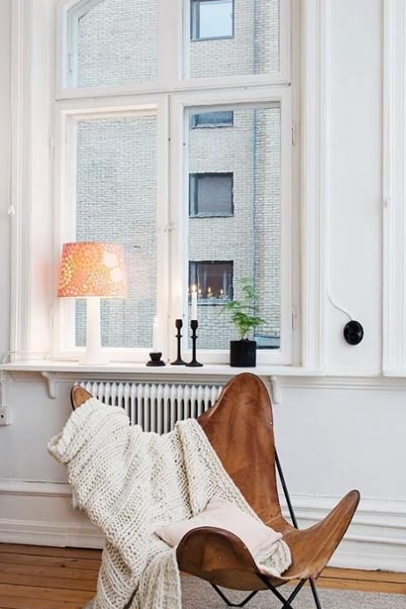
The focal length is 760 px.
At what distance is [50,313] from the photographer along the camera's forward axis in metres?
3.96

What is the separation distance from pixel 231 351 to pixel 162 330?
1.34 feet

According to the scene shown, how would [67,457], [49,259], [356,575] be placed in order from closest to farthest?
[67,457], [356,575], [49,259]

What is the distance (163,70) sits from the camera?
3.86 meters

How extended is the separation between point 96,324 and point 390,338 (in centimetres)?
140

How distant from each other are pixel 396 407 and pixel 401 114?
52.5 inches

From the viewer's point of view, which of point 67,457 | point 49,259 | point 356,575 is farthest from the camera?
point 49,259

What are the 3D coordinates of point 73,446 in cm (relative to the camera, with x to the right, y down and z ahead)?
(-42, 46, 248)

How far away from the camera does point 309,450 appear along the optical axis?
354 cm

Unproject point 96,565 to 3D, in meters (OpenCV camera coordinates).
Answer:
(-0.49, 1.19, 3.46)

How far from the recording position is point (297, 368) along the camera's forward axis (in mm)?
3542

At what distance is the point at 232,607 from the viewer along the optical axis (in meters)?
2.92

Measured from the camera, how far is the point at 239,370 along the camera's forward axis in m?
3.53

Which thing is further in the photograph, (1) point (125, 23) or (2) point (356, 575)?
(1) point (125, 23)

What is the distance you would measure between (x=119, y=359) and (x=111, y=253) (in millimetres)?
576

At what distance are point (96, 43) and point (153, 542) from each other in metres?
2.68

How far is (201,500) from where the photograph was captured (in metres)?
2.76

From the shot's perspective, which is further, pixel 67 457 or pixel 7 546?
pixel 7 546

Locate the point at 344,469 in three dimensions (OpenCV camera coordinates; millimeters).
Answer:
(650, 756, 3510)

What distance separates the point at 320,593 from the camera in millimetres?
3099

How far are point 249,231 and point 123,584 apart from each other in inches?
76.7

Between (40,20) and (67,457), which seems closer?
(67,457)

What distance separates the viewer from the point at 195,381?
144 inches
